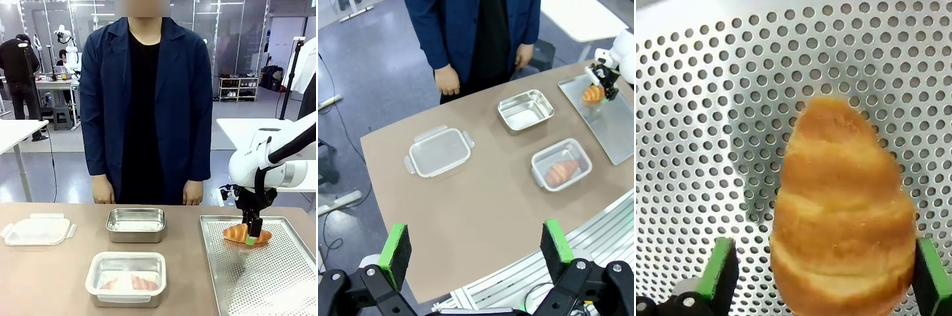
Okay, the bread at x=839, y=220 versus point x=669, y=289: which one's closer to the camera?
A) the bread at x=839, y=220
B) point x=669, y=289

A)

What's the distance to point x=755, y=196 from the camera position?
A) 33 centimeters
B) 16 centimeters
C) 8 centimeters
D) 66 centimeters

B)

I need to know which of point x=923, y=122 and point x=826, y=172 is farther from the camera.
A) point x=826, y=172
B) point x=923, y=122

B)

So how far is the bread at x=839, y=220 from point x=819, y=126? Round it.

4 centimeters

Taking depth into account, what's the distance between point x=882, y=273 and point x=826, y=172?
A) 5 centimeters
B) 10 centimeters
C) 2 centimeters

A)

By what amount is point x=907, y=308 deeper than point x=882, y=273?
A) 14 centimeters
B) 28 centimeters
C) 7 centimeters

C)

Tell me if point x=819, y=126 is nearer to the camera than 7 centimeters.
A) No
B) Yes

A)

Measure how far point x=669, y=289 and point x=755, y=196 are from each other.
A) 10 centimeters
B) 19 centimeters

A)

